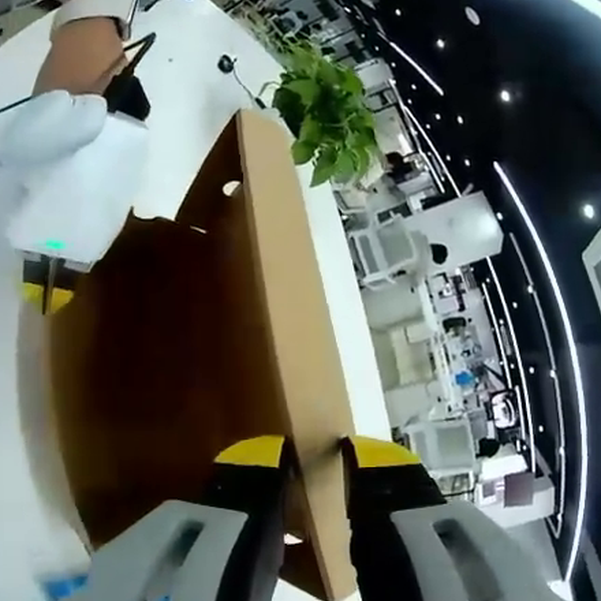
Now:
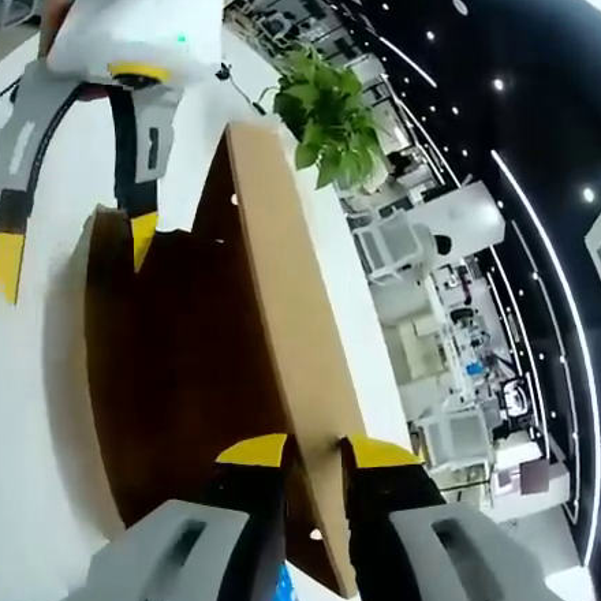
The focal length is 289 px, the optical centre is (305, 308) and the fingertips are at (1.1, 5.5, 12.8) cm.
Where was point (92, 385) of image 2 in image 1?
[65, 378]
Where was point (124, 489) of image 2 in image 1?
[96, 489]
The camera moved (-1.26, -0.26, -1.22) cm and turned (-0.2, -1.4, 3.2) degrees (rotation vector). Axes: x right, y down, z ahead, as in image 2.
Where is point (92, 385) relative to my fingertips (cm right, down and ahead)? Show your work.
Same point in image 1: (65, 378)
Lens distortion: too large to triangulate
Depth ≈ 20.5 cm
Right of the camera ≈ -19.7 cm
Down from the camera ≈ 7.1 cm
From the fingertips = (right, down, depth) - fingertips = (-19.7, 7.1, 20.5) - (1.1, 5.5, 12.8) = (-20.8, 1.6, 7.7) cm
Between the fingers? no
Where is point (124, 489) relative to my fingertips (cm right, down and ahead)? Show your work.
Same point in image 1: (96, 489)
Lens distortion: too large to triangulate
Depth ≈ 18.8 cm
Right of the camera ≈ -16.8 cm
Down from the camera ≈ 16.8 cm
From the fingertips = (right, down, depth) - fingertips = (-16.8, 16.8, 18.8) - (1.1, 5.5, 12.8) = (-17.9, 11.3, 6.0) cm
Between the fingers? no
